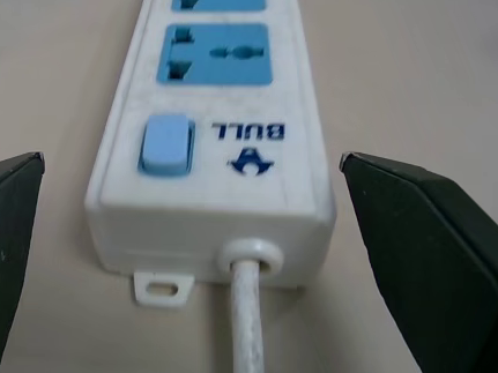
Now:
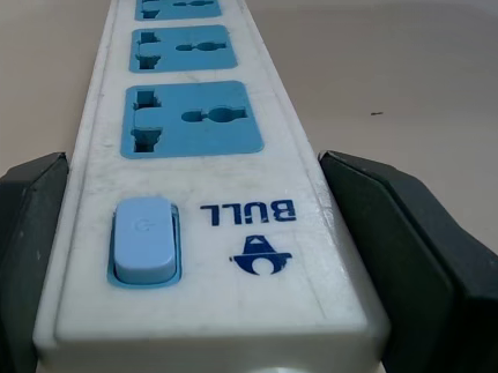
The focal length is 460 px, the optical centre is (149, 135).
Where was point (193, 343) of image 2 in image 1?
moved
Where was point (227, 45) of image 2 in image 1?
moved
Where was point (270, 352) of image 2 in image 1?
moved
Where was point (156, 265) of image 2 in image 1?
moved
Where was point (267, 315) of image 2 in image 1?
moved
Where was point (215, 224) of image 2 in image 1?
moved
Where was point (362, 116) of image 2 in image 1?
out of view
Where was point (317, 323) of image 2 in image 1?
moved
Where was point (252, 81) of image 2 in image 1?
moved
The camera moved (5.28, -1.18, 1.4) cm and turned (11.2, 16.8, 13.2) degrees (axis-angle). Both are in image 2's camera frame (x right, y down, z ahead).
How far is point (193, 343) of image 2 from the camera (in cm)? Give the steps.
Same point in image 1: it moved, so can't triangulate
Depth ≈ 6.9 cm
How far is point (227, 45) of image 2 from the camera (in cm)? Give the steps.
Same point in image 1: it moved, so can't triangulate
Depth ≈ 15.4 cm
